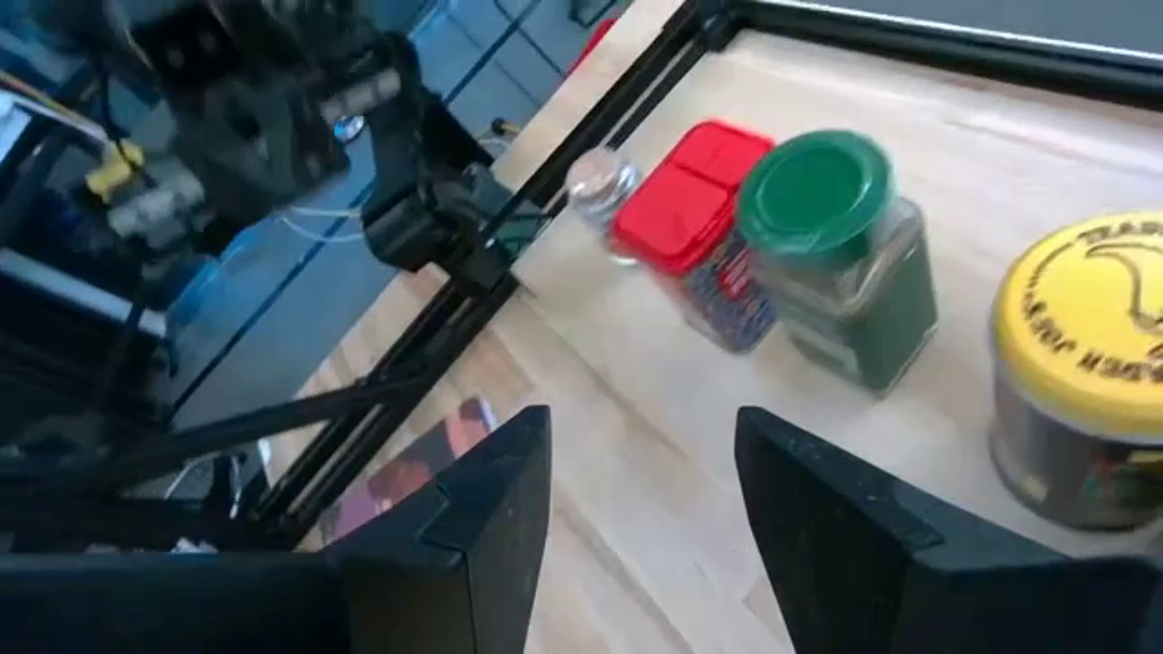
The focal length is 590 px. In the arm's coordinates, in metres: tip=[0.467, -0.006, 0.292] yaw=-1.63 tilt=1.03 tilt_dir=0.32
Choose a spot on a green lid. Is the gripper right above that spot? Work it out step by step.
Green lid: at (818, 188)
Spot straight below the gripper: (893, 609)
Offset right in the image ≈ 0.036 m (measured parallel to the ground, though from here the point appears left of the landing spot)
Offset up in the image ≈ 0.090 m
Image right, in the arm's axes = (cos(yaw), sin(yaw)) = (cos(-1.63), sin(-1.63)) = (-0.059, -0.998)
Image up, in the arm's axes = (-sin(yaw), cos(yaw)) = (0.998, -0.059)
Move = offset right · image right + offset up · image up = 0.036 · (-0.059, -0.998) + 0.090 · (0.998, -0.059) = (0.088, -0.041) m
New position = tip + move = (0.467, -0.006) + (0.088, -0.041) = (0.555, -0.047) m
Distance to move = √(0.088² + (-0.041)²) = 0.097 m
Lined up (within 0.02 m)? 0.097 ≥ 0.02, so no
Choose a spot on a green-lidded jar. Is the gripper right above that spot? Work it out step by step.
Green-lidded jar: at (829, 226)
Spot straight below the gripper: (893, 609)
Offset right in the image ≈ 0.036 m (measured parallel to the ground, though from here the point appears left of the landing spot)
Offset up in the image ≈ 0.075 m
Image right, in the arm's axes = (cos(yaw), sin(yaw)) = (cos(-1.63), sin(-1.63)) = (-0.059, -0.998)
Image up, in the arm's axes = (-sin(yaw), cos(yaw)) = (0.998, -0.059)
Move = offset right · image right + offset up · image up = 0.036 · (-0.059, -0.998) + 0.075 · (0.998, -0.059) = (0.073, -0.040) m
New position = tip + move = (0.467, -0.006) + (0.073, -0.040) = (0.540, -0.046) m
Distance to move = √(0.073² + (-0.040)²) = 0.083 m
Lined up (within 0.02 m)? 0.083 ≥ 0.02, so no
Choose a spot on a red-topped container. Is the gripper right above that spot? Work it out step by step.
Red-topped container: at (673, 226)
Spot straight below the gripper: (893, 609)
Offset right in the image ≈ -0.022 m
Offset up in the image ≈ 0.120 m
Image right, in the arm's axes = (cos(yaw), sin(yaw)) = (cos(-1.63), sin(-1.63)) = (-0.059, -0.998)
Image up, in the arm's axes = (-sin(yaw), cos(yaw)) = (0.998, -0.059)
Move = offset right · image right + offset up · image up = -0.022 · (-0.059, -0.998) + 0.120 · (0.998, -0.059) = (0.121, 0.015) m
New position = tip + move = (0.467, -0.006) + (0.121, 0.015) = (0.588, 0.009) m
Distance to move = √(0.121² + 0.015²) = 0.122 m
Lined up (within 0.02 m)? 0.122 ≥ 0.02, so no
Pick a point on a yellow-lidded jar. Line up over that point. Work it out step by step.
Yellow-lidded jar: at (1080, 297)
Spot straight below the gripper: (893, 609)
Offset right in the image ≈ 0.080 m
Offset up in the image ≈ 0.031 m
Image right, in the arm's axes = (cos(yaw), sin(yaw)) = (cos(-1.63), sin(-1.63)) = (-0.059, -0.998)
Image up, in the arm's axes = (-sin(yaw), cos(yaw)) = (0.998, -0.059)
Move = offset right · image right + offset up · image up = 0.080 · (-0.059, -0.998) + 0.031 · (0.998, -0.059) = (0.026, -0.082) m
New position = tip + move = (0.467, -0.006) + (0.026, -0.082) = (0.493, -0.088) m
Distance to move = √(0.026² + (-0.082)²) = 0.086 m
Already lined up (within 0.02 m)? 0.086 ≥ 0.02, so no
